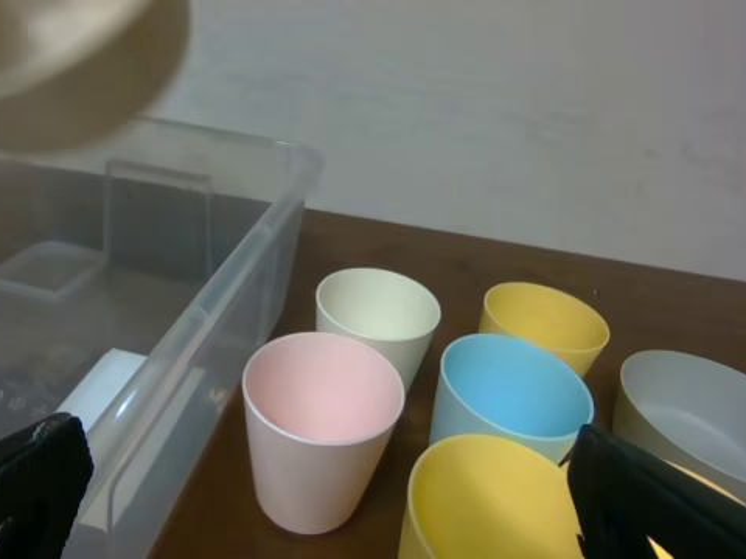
Operator: Looking at the front of a transparency of this image, is the yellow cup @ <532, 312> on the right or left of the pink cup @ <324, 395>?
Robot: Right
Operator: When shrinking the frame from the left edge only, which survives the crop longest, the yellow cup @ <532, 312> or the pink cup @ <324, 395>?
Robot: The yellow cup
